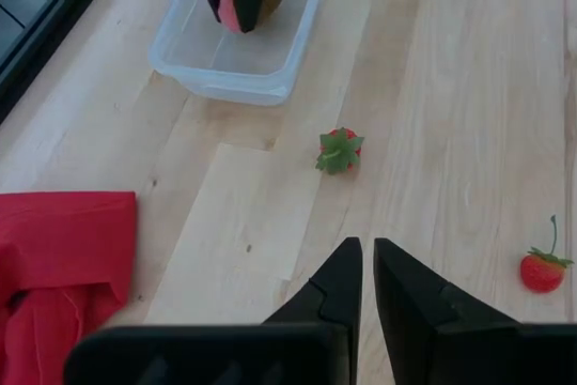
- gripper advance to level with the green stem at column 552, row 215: 0.140m
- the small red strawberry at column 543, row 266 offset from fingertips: right: 0.124m; down: 0.065m; forward: 0.100m
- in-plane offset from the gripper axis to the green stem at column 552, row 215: right: 0.150m; down: 0.046m
